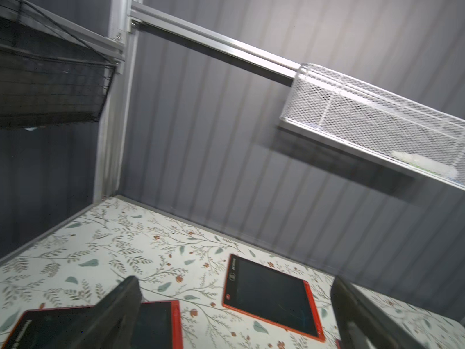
What lateral correction lines the TCP up with the tablet at <266, 293>?
Answer: 0.074 meters to the right, more or less.
In the wrist-mounted camera's frame, is an up or a down shift needed to point at the tablet at <266, 293>?
Answer: Down.
How far must the jaws travel forward to reach the level of the tablet at <266, 293>?
Answer: Approximately 0.223 meters.
